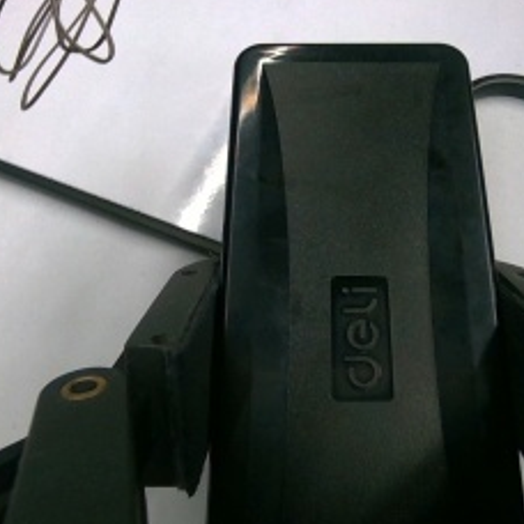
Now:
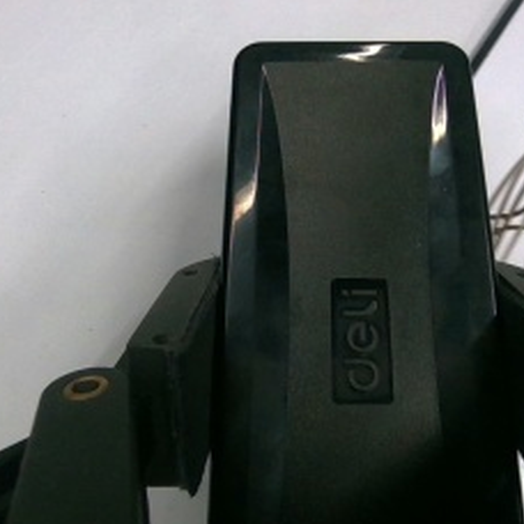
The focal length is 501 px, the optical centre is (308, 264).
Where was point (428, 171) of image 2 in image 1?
moved
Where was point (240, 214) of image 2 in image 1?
moved
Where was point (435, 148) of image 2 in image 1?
moved
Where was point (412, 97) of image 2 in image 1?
moved
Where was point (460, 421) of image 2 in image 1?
on the gripper
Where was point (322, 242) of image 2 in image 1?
moved
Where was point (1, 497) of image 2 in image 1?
on the gripper
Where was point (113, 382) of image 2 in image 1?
on the gripper
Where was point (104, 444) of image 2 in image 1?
on the gripper
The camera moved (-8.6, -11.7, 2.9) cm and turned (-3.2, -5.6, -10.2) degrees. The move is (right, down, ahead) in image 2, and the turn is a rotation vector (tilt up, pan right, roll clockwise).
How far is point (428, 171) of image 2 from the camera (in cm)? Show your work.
Same point in image 1: it moved, so can't triangulate
Estimated depth ≈ 8.7 cm
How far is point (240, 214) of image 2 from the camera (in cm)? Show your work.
Same point in image 1: it moved, so can't triangulate
Estimated depth ≈ 8.4 cm
